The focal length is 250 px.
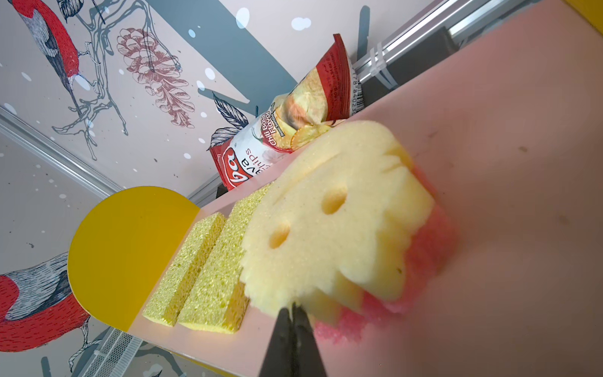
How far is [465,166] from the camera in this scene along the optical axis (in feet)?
0.40

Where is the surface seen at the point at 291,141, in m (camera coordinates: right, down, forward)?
(-0.011, -0.048, 0.275)

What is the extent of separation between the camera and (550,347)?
0.07m

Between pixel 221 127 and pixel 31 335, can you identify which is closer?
pixel 221 127

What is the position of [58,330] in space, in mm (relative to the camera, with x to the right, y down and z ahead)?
(-553, 301, 574)

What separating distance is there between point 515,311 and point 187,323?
20.8 centimetres

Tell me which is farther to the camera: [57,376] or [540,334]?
[57,376]

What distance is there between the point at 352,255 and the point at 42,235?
32.13 inches

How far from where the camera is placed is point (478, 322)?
0.09 m

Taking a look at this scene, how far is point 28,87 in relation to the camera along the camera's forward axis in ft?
1.67

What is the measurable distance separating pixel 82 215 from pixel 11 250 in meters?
0.14

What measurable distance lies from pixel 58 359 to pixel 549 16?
0.91m

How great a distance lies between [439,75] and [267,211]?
0.488 feet

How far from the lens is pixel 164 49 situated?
370 millimetres

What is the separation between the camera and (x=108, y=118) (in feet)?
1.69

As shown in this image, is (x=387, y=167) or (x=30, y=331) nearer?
(x=387, y=167)

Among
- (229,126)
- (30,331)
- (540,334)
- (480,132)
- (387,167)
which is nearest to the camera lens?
(540,334)

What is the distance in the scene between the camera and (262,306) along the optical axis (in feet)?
0.36

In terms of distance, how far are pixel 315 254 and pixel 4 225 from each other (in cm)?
81.5

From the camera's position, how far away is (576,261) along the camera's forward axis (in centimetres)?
7.9

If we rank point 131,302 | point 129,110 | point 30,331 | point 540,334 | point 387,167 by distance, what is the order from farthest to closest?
point 30,331
point 129,110
point 131,302
point 387,167
point 540,334

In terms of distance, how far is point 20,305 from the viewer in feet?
1.79

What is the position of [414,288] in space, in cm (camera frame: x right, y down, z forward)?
(4.6, 3.8, 10.8)
